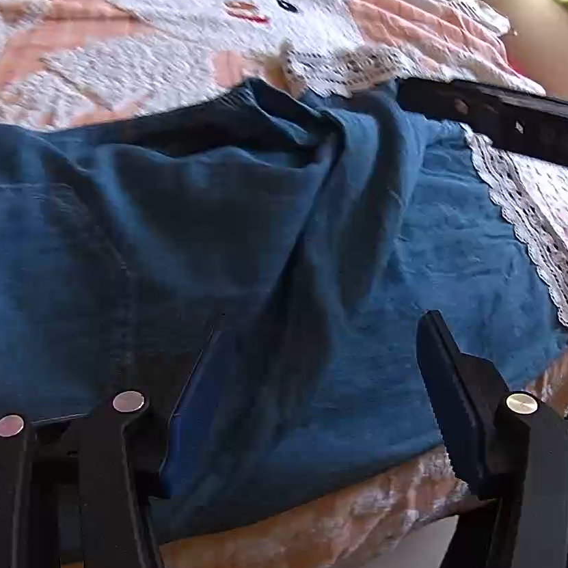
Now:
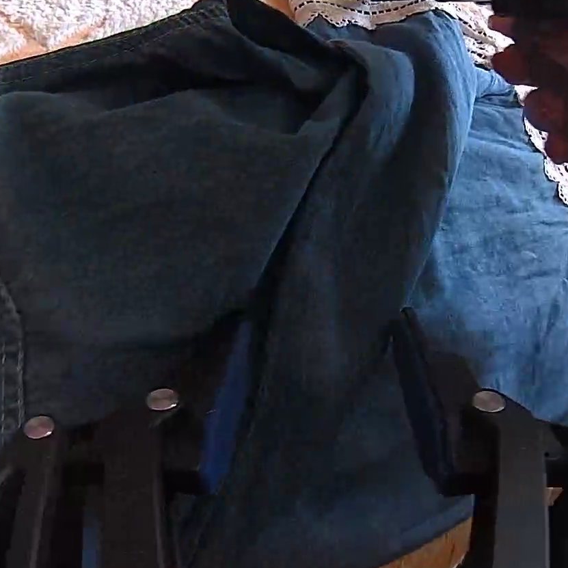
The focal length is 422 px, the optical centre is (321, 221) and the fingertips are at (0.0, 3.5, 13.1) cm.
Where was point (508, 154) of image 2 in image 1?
[457, 186]
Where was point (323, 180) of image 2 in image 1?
[319, 206]
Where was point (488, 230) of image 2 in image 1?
[439, 240]
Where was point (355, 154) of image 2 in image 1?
[338, 187]
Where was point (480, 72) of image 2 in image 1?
[431, 124]
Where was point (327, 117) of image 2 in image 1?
[319, 162]
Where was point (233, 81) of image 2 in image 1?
[253, 139]
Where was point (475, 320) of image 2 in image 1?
[430, 302]
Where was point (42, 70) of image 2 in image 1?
[125, 129]
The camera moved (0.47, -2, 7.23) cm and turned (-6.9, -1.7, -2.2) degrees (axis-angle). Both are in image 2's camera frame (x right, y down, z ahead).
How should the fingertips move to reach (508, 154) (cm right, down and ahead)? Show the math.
Same point in image 1: (457, 186)
Lens distortion: too large to triangulate
Estimated depth: about 21.8 cm
Right of the camera: about 10.5 cm
Down from the camera: about -3.7 cm
From the fingertips = (right, down, depth) - fingertips = (10.5, -3.7, 21.8) - (0.0, 3.5, 13.1) = (10.5, -7.2, 8.7) cm
Would the fingertips close on that exact spot? no
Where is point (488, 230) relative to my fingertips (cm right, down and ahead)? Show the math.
Same point in image 1: (439, 240)
Lens distortion: too large to triangulate
Estimated depth: about 18.8 cm
Right of the camera: about 7.8 cm
Down from the camera: about 0.5 cm
From the fingertips = (right, down, depth) - fingertips = (7.8, 0.5, 18.8) - (0.0, 3.5, 13.1) = (7.8, -3.0, 5.7) cm
Would the fingertips close on that exact spot? no
